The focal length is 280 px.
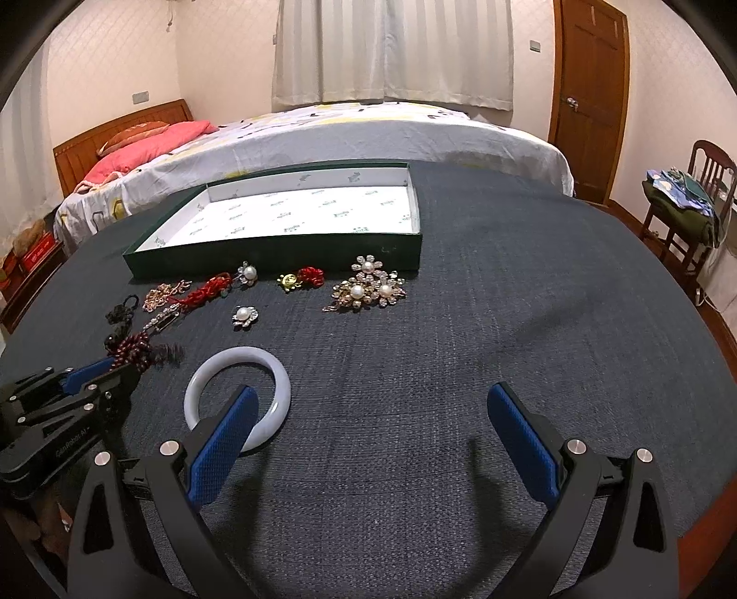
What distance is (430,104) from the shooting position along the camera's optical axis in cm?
147.9

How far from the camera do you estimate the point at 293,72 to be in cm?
136.2

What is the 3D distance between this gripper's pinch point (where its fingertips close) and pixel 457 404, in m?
0.049

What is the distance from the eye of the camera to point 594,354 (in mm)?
155

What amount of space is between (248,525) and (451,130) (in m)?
0.691

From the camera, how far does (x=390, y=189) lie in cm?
36.1

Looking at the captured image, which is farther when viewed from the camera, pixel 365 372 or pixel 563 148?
pixel 563 148

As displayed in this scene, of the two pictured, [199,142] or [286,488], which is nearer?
[286,488]

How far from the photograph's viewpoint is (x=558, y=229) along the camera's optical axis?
11.20 inches

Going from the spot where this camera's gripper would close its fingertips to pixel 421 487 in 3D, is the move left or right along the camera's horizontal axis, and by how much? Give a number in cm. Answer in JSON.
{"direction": "right", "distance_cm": 2.2}

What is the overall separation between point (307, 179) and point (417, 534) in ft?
1.361

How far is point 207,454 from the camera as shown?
6.5 cm

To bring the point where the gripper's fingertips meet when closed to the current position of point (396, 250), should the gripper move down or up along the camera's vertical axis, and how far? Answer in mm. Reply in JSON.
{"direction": "up", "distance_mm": 82}

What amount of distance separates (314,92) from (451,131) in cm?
156.7

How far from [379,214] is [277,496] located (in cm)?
28.1

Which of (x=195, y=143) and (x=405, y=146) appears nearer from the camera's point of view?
(x=405, y=146)

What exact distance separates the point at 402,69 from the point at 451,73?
321mm

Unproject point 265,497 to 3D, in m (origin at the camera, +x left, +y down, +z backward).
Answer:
(0.051, 0.090, -0.106)

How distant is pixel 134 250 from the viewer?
24.3 cm

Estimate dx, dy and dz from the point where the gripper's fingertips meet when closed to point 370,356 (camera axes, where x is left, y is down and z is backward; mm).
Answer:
(2, -8, -39)

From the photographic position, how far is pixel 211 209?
368 mm

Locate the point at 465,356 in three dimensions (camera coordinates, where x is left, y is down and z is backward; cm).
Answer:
(-5.7, 2.9, -16.4)

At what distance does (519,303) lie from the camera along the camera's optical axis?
0.195m

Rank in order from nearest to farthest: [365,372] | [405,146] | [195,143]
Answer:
[365,372]
[405,146]
[195,143]

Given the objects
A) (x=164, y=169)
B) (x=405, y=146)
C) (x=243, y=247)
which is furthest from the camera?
(x=164, y=169)

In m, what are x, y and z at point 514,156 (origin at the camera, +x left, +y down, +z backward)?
(-0.328, -0.352, -0.525)

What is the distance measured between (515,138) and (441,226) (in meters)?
0.454
